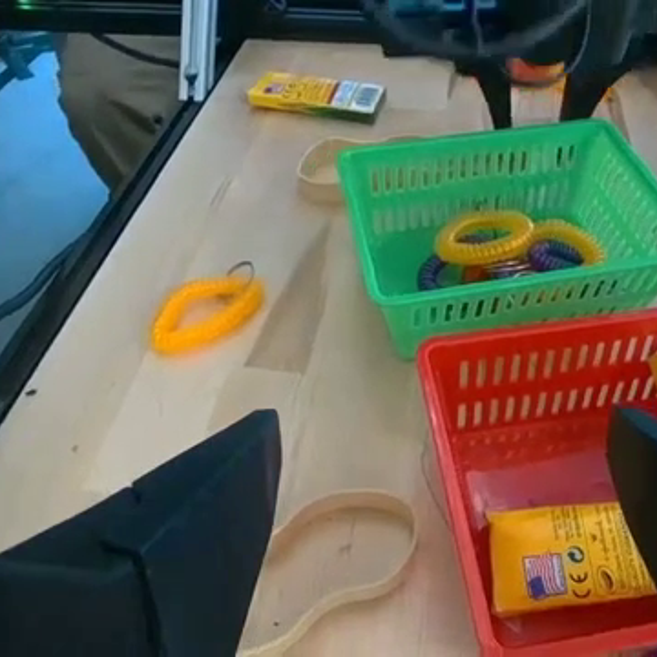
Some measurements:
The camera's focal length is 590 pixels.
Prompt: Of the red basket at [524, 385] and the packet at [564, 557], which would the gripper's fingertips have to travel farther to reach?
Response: red basket

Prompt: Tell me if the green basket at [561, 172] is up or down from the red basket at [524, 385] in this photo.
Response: up

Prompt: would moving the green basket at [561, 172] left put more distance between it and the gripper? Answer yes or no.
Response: no

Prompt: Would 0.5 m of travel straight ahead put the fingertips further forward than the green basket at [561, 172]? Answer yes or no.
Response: yes

